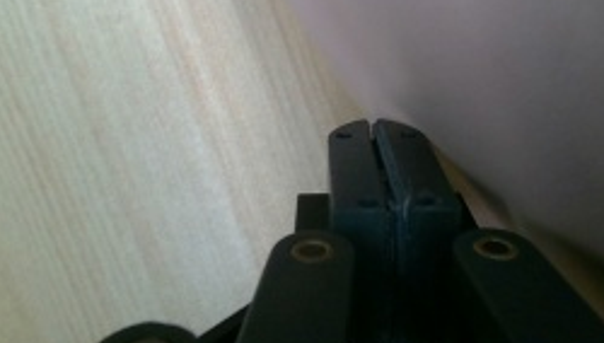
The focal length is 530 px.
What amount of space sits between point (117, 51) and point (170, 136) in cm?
2.5

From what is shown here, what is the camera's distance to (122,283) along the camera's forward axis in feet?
0.47

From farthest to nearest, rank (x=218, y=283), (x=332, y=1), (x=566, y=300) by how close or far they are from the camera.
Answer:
(x=218, y=283) → (x=332, y=1) → (x=566, y=300)

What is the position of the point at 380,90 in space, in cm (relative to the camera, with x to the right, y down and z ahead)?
(1.6, -1.7, 10.5)

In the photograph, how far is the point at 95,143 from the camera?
0.14 meters

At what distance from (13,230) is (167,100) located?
0.05 m

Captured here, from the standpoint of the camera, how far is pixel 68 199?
0.14 m

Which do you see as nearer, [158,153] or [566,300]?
[566,300]

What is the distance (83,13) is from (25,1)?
1.5 centimetres

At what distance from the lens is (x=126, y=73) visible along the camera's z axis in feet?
0.43

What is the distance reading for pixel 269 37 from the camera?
12.7 centimetres

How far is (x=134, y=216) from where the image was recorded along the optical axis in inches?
5.47

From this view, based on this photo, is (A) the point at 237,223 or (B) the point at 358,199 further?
(A) the point at 237,223

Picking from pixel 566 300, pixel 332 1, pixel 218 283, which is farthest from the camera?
pixel 218 283

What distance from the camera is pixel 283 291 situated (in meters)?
0.06

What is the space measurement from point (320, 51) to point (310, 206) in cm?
5.1

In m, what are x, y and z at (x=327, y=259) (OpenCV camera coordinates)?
(0.003, 0.011, 0.069)

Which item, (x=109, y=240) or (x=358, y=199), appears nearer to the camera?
(x=358, y=199)

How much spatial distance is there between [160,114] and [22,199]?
4.3cm

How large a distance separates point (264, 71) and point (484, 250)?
7.6 cm

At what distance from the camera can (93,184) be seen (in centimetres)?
13.8

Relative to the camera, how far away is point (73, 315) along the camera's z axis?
145 mm

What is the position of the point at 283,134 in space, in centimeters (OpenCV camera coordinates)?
(-0.4, -1.0, 13.2)
